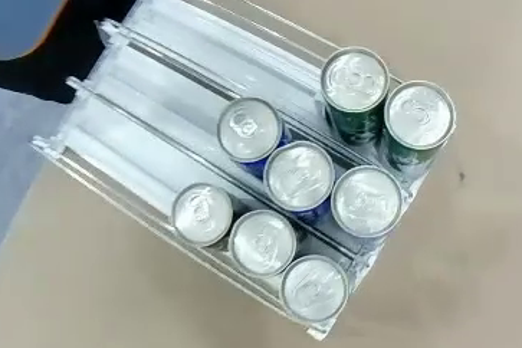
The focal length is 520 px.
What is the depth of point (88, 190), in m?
0.568
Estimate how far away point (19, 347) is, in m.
0.581
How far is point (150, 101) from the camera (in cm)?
55.1
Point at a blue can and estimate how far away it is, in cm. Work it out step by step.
Location: (250, 127)
Opposite edges: (232, 157), (271, 106)
Size in the image = √((271 − 232)² + (157 − 106)²) = 64 px
Actual size ≈ 4.9 cm
Distance from the camera = focal length × actual size ÷ size in the image = 520 × 4.9 ÷ 64 = 39.8 cm
